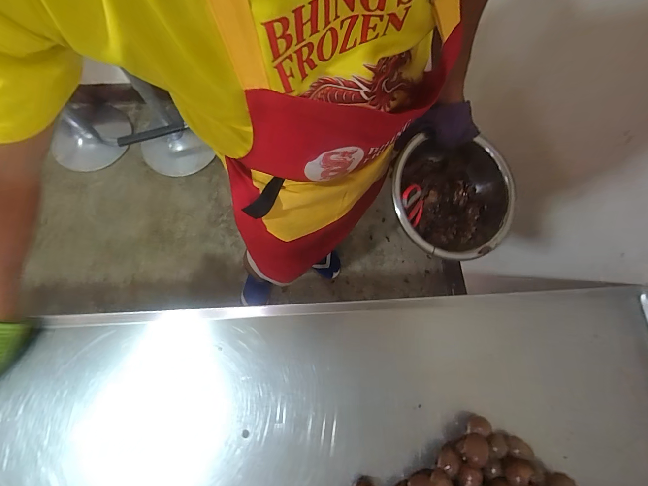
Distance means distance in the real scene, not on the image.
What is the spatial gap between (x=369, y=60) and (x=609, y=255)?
61.9 cm

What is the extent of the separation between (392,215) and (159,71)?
48.12 inches

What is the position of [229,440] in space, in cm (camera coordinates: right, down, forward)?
(-14.7, 30.6, 48.0)

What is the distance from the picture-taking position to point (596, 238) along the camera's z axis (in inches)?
24.88

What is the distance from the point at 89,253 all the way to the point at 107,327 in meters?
1.037

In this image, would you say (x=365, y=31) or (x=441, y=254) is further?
(x=441, y=254)

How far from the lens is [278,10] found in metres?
0.214

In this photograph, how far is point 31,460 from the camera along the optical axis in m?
0.461

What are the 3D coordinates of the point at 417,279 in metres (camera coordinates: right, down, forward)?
(0.389, 0.151, 1.291)

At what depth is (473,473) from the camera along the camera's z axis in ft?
1.409

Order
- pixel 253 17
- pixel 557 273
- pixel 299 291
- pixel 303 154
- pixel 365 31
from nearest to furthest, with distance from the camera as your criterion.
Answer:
1. pixel 253 17
2. pixel 365 31
3. pixel 303 154
4. pixel 557 273
5. pixel 299 291

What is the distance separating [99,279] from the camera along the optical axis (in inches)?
51.50

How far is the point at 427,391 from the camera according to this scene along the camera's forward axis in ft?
2.028

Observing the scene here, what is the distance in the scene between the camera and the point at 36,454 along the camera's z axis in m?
0.464

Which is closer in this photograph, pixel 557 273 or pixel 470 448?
pixel 470 448

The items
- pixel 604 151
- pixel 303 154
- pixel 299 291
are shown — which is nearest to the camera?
pixel 303 154

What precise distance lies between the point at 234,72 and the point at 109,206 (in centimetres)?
147.8

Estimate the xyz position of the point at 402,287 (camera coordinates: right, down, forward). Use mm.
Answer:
(332, 188, 1309)

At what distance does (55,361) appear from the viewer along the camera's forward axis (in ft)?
1.626

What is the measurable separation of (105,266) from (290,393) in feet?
3.989

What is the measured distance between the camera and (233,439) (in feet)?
1.566

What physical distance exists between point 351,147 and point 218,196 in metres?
1.122
